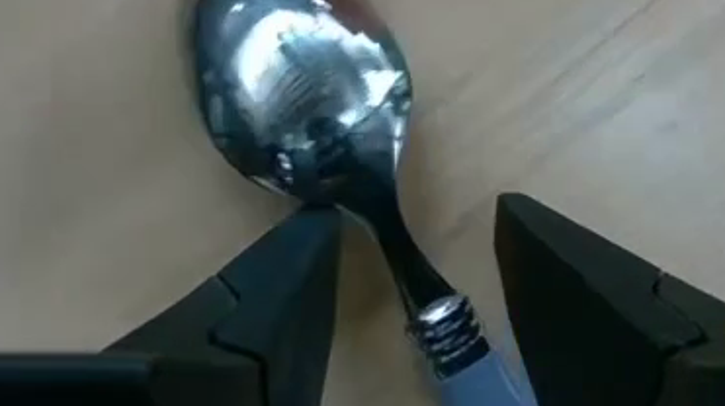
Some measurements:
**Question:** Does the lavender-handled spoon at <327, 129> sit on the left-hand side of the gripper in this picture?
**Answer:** Yep

